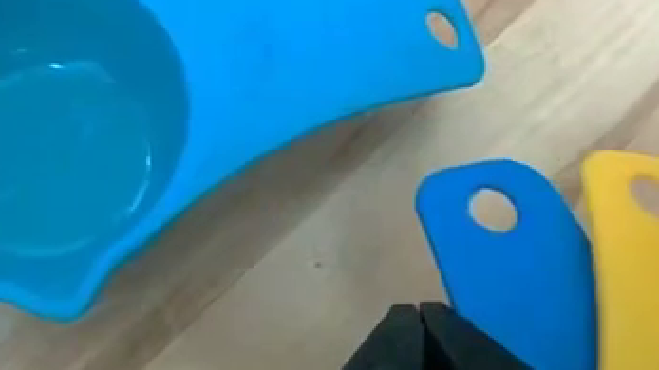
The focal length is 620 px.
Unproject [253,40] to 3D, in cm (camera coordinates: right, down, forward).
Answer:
(-1.4, -2.8, 12.1)

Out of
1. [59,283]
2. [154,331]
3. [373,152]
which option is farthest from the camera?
[373,152]

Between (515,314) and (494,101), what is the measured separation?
0.265 feet

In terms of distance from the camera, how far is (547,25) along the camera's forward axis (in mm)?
178

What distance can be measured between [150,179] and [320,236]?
0.133 ft

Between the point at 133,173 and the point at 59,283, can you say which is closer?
the point at 59,283

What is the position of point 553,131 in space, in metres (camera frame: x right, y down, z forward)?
(0.062, -0.015, 0.168)

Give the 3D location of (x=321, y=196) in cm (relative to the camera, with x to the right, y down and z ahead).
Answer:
(-0.2, 0.3, 15.0)

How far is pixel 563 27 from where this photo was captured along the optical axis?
0.179 meters

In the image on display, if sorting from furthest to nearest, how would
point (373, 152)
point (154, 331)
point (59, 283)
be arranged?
1. point (373, 152)
2. point (154, 331)
3. point (59, 283)

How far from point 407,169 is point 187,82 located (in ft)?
0.210

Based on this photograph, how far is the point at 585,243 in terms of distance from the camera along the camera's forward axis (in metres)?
0.110

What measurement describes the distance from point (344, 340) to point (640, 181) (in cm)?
7.2

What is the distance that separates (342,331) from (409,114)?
2.30 inches

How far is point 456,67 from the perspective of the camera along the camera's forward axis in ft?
0.464

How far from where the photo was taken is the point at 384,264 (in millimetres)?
148

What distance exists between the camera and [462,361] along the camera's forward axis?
0.257ft

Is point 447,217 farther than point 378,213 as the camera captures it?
No

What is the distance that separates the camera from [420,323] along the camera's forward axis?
9.3 cm

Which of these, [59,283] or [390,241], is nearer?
[59,283]

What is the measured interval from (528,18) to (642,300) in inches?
4.03

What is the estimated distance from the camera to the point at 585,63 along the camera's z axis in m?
0.176

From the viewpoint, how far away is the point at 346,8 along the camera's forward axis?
134mm
